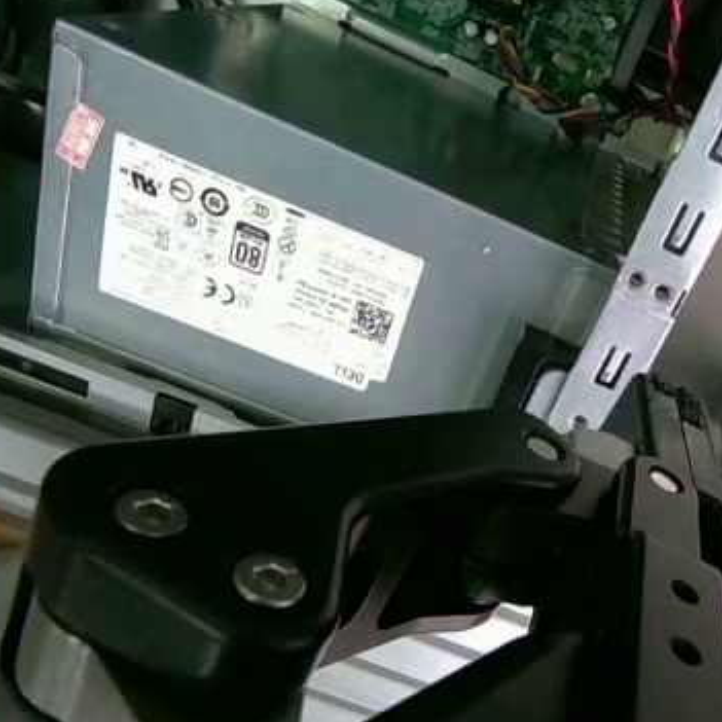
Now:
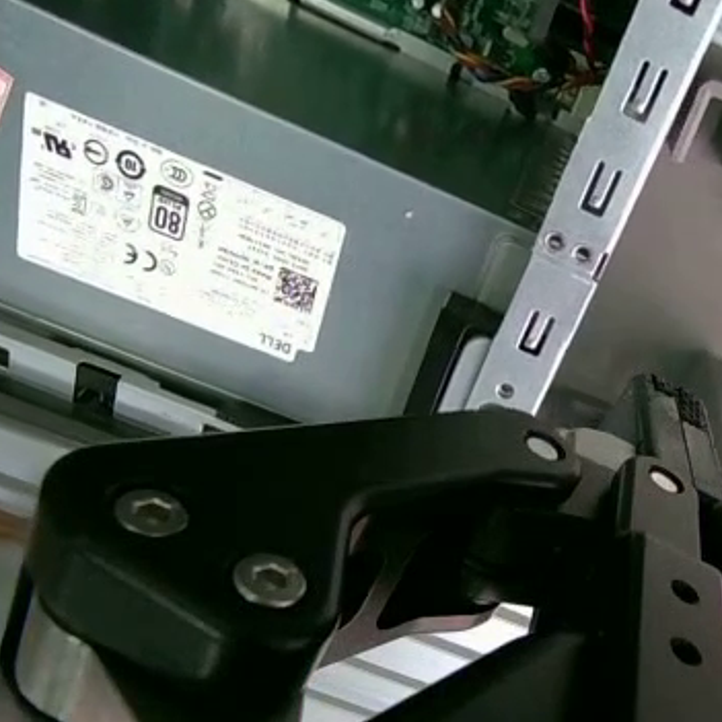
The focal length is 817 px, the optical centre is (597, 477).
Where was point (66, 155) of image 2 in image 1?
[152, 193]
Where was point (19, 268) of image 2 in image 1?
[100, 301]
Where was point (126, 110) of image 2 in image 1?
[211, 148]
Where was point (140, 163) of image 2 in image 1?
[224, 200]
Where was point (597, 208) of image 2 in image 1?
[678, 248]
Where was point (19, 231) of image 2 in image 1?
[102, 265]
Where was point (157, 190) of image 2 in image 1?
[239, 226]
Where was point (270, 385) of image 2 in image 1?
[341, 414]
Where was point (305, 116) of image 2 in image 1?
[385, 153]
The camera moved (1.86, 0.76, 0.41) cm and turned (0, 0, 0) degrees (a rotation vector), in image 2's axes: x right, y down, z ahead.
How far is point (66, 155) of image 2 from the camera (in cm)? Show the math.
In image 1: (152, 193)
Lens distortion: too large to triangulate
Depth by eye ≈ 19.4 cm
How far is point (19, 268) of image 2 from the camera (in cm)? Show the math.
In image 1: (100, 301)
Lens distortion: too large to triangulate
Depth by eye ≈ 20.9 cm
